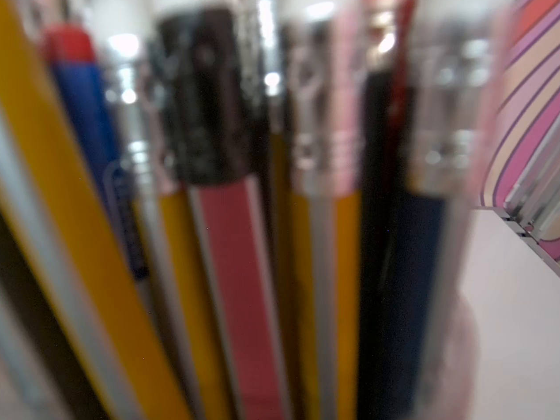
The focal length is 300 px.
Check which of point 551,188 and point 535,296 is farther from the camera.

In this photo, of point 551,188 and point 535,296, the more distant one is point 551,188.

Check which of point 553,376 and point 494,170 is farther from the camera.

In this photo, of point 553,376 and point 494,170, the more distant one is point 494,170.

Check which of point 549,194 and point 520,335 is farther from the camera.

In this photo, of point 549,194 and point 520,335, the more distant one is point 549,194.

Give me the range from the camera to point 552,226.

Point 552,226 appears at a camera distance of 451 millimetres.

